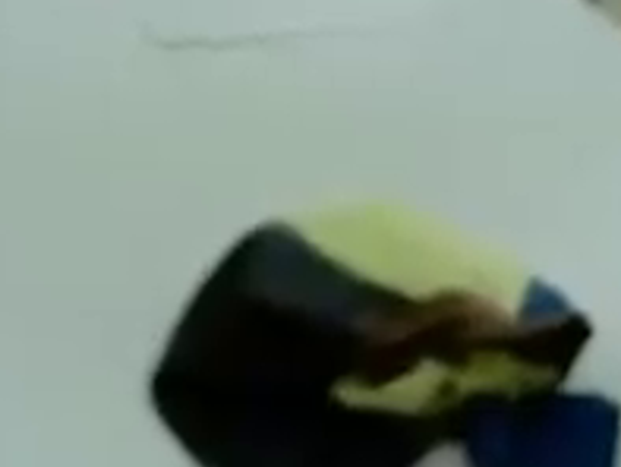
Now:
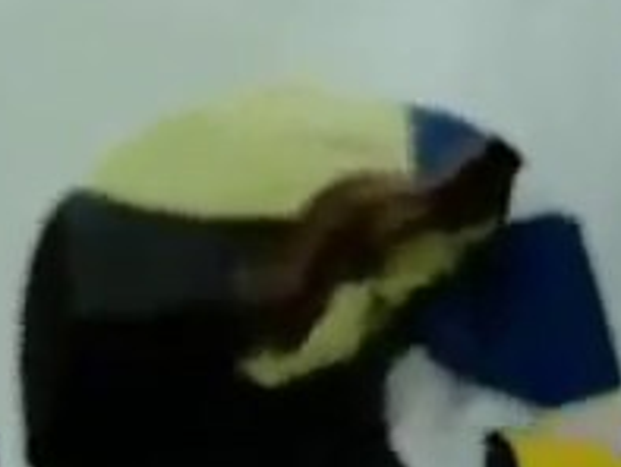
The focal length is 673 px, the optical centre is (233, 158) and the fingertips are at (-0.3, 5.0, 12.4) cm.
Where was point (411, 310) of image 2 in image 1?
[469, 410]
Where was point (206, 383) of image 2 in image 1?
[306, 384]
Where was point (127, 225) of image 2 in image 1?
[303, 257]
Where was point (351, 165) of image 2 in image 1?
[471, 287]
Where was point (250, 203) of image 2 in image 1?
[392, 279]
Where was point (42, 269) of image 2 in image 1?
[233, 261]
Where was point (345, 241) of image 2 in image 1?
[444, 330]
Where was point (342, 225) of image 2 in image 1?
[447, 319]
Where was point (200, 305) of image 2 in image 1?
[331, 319]
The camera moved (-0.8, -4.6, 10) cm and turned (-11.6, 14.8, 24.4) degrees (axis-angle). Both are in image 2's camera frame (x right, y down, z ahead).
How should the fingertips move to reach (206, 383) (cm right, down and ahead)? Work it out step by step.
In image 1: (306, 384)
Lens distortion: small
Without the rotation = (306, 384) rotated by (11.6, -14.8, -24.4) degrees = (191, 231)
Shift in y = 231 − 383 = -152 px
Pixels from centre = 231 − 158 = 73 px
Depth = (focal length × move down − pixels from centre × move ahead) ÷ shift = (673 × (-4.6) − 73 × 10) ÷ (-152) = (-3095.8 − 730) ÷ (-152) = -3825.8 ÷ (-152) = 25.2 cm
Right of the camera ≈ -1.1 cm
Down from the camera ≈ 8.8 cm
From the fingertips = (right, down, depth) − fingertips = (-1.1, 8.8, 25.2) − (-0.3, 5.0, 12.4) = (-0.8, 3.8, 12.8) cm
Between the fingers? no
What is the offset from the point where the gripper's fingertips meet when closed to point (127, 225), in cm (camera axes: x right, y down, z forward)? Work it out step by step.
In image 1: (303, 257)
Lens distortion: small
Without the rotation = (303, 257) rotated by (11.6, -14.8, -24.4) degrees = (139, 123)
Shift in y = 123 − 225 = -102 px
Pixels from centre = 123 − 158 = -35 px
Depth = (focal length × move down − pixels from centre × move ahead) ÷ shift = (673 × (-4.6) − (-35) × 10) ÷ (-102) = (-3095.8 − (-350)) ÷ (-102) = -2745.8 ÷ (-102) = 26.9 cm
Right of the camera = (x − centre x) × depth ÷ focal length = (127 − 233) × 26.9 ÷ 673 = -4.2 cm
Down from the camera = (y − centre y) × depth ÷ focal length = (225 − 158) × 26.9 ÷ 673 = 2.7 cm
From the fingertips = (right, down, depth) − fingertips = (-4.2, 2.7, 26.9) − (-0.3, 5.0, 12.4) = (-3.9, -2.3, 14.5) cm
Between the fingers? no
